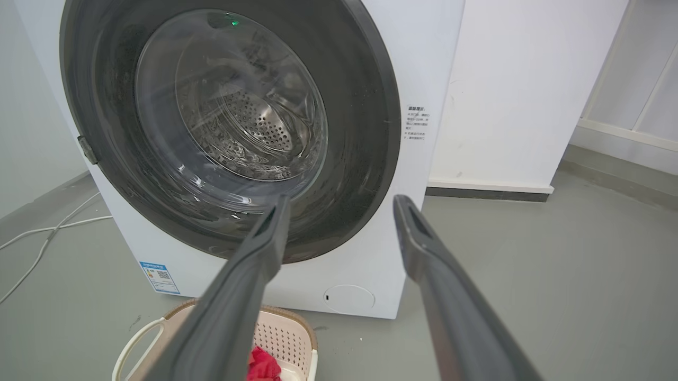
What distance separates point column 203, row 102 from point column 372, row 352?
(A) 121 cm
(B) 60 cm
(B)
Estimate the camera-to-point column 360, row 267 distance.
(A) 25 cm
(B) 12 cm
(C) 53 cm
(C)
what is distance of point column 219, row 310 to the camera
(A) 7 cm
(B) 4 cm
(A)
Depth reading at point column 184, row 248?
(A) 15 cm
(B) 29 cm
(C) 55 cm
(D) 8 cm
(C)
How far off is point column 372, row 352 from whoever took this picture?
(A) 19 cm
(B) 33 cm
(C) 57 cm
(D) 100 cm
(C)
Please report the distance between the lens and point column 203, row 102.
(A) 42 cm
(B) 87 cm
(A)
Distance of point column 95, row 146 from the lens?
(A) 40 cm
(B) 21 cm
(A)
